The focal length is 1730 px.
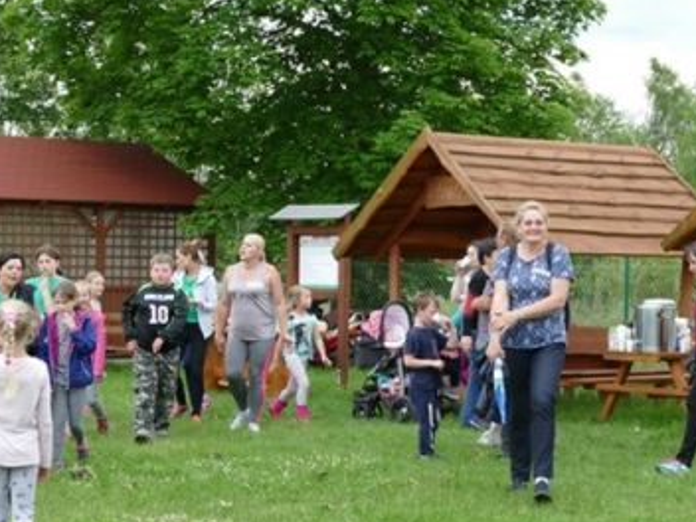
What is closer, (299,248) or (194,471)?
(194,471)

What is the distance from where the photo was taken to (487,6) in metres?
31.6

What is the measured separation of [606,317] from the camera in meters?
32.0

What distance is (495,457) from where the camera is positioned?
14.1 meters

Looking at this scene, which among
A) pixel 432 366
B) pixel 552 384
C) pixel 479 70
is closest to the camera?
pixel 552 384

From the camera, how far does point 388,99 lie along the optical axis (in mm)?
31676

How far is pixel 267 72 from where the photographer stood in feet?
99.6

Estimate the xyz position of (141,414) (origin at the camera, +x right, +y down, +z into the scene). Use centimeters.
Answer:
(-180, 133, 1501)

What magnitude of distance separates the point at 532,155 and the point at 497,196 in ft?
6.25

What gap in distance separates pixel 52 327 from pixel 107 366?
48.1ft

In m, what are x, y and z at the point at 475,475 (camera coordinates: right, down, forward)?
(0.94, 1.58, 12.78)

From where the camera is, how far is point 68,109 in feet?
115

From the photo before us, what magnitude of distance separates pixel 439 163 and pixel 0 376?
1182 centimetres

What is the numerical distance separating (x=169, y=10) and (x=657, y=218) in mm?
13777

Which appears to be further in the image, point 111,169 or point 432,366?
point 111,169

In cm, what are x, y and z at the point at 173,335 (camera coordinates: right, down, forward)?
(-154, 65, 1520)

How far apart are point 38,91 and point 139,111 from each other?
14.0 m

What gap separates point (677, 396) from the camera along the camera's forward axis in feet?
55.6

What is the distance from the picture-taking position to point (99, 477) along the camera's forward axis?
41.0 feet

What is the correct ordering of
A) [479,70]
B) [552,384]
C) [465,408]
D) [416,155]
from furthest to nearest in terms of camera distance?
[479,70] → [416,155] → [465,408] → [552,384]

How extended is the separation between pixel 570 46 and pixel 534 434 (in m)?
22.3

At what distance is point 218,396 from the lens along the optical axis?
2065 centimetres

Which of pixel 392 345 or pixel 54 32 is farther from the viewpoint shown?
pixel 54 32
